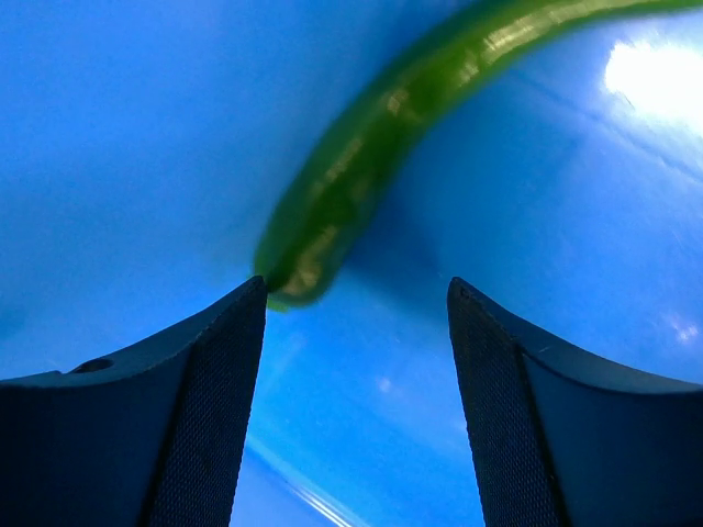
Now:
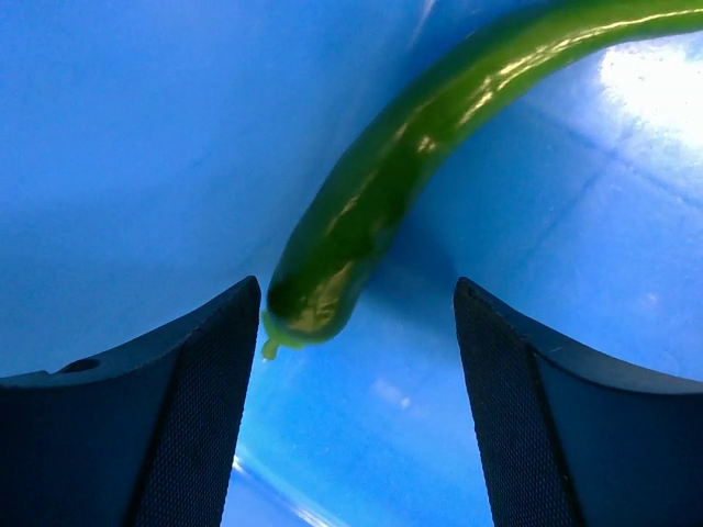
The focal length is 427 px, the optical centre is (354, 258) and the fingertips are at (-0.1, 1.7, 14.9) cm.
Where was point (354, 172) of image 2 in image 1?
[339, 143]
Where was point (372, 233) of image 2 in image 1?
[356, 201]
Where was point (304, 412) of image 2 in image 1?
[297, 387]
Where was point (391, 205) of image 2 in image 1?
[374, 175]
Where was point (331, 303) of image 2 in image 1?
[315, 268]
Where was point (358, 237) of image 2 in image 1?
[344, 202]
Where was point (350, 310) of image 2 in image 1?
[333, 275]
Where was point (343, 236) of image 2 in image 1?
[329, 201]
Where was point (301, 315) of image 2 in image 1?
[286, 280]
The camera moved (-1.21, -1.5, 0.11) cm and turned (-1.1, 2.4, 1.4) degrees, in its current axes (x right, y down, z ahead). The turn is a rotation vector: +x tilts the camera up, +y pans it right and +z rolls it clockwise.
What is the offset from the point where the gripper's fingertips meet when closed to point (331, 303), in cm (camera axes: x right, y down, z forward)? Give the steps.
Same point in image 1: (315, 268)
Lens distortion: small
Corrected for the turn = (315, 268) rotated by (1.1, -2.4, -1.4) degrees = (297, 261)
Parallax in y = 261 - 303 = -42 px
Pixels from centre = 261 - 258 = 3 px
Depth = (focal length · move down - pixels from centre · move ahead) / parallax = (427 · (-1.5) - 3 · 0.11) / (-42) = (-640.5 - 0.33) / (-42) = -640.83 / (-42) = 15.3 cm
Right of the camera = (x - centre x) · depth / focal length = (331 - 354) · 15.3 / 427 = -0.8 cm
Down from the camera = (y - centre y) · depth / focal length = (303 - 258) · 15.3 / 427 = 1.6 cm
Offset = (right, down, depth) - fingertips = (-0.8, 1.6, 15.3) - (-0.1, 1.7, 14.9) = (-0.7, -0.1, 0.4) cm
If I closed now, would that point be between the fingertips? yes
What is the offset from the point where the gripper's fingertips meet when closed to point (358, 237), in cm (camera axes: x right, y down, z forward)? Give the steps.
Same point in image 1: (344, 202)
Lens distortion: small
Corrected for the turn = (344, 202) rotated by (1.1, -2.4, -1.4) degrees = (325, 194)
Parallax in y = 194 - 237 = -43 px
Pixels from centre = 194 - 258 = -64 px
Depth = (focal length · move down - pixels from centre · move ahead) / parallax = (427 · (-1.5) - (-64) · 0.11) / (-43) = (-640.5 - (-7.04)) / (-43) = -633.46 / (-43) = 14.7 cm
Right of the camera = (x - centre x) · depth / focal length = (358 - 354) · 14.7 / 427 = 0.1 cm
Down from the camera = (y - centre y) · depth / focal length = (237 - 258) · 14.7 / 427 = -0.7 cm
Offset = (right, down, depth) - fingertips = (0.1, -0.7, 14.7) - (-0.1, 1.7, 14.9) = (0.2, -2.4, -0.2) cm
If I closed now, would that point be between the fingertips? no
